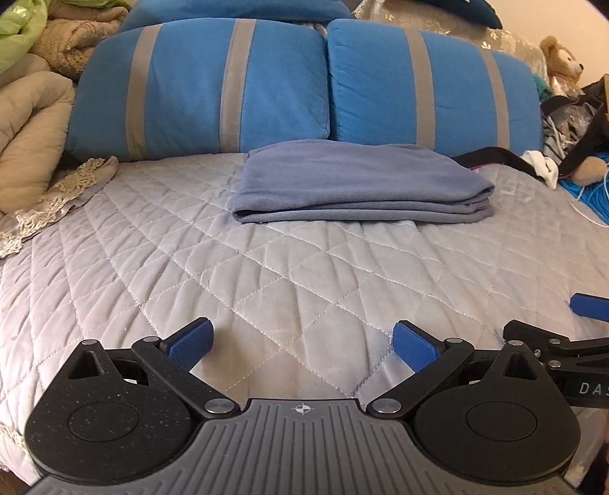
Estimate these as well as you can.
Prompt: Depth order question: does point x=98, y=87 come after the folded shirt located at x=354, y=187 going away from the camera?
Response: yep

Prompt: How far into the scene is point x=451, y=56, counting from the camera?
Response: Depth: 45.8 centimeters.

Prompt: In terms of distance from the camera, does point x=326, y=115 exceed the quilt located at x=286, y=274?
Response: yep

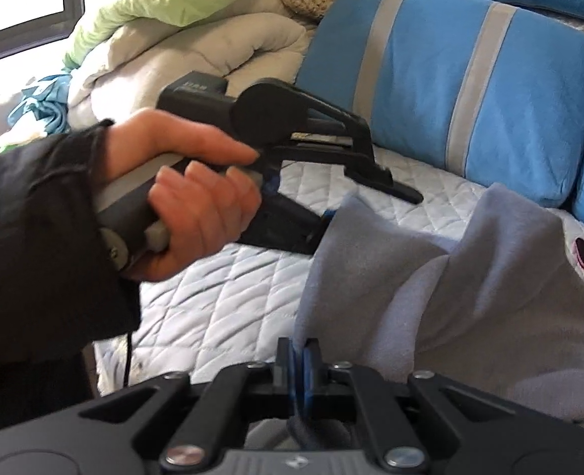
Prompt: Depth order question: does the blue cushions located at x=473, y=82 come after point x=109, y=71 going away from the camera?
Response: nope

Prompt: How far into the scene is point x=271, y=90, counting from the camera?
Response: Depth: 20.5 centimeters.

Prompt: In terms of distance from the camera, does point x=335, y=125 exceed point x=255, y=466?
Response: yep

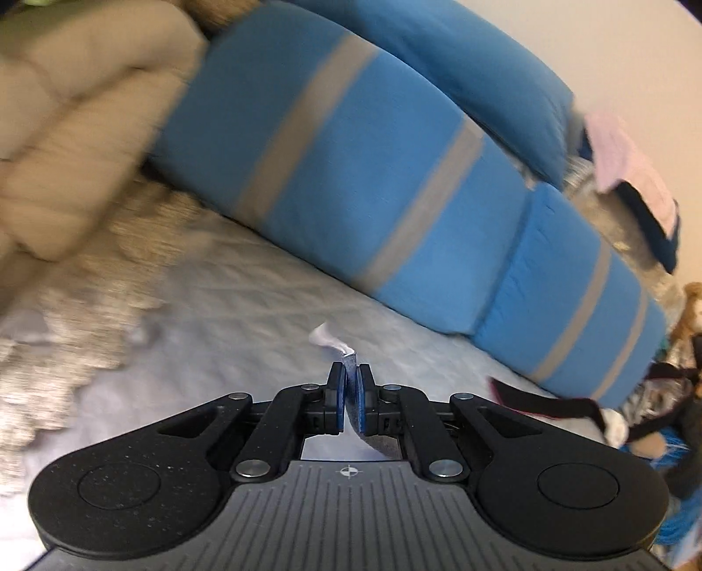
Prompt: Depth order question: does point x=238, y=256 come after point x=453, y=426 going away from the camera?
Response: yep

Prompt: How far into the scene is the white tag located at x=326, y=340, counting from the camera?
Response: Depth: 39.1 centimeters.

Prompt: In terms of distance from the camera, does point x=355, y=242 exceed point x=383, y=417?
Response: yep

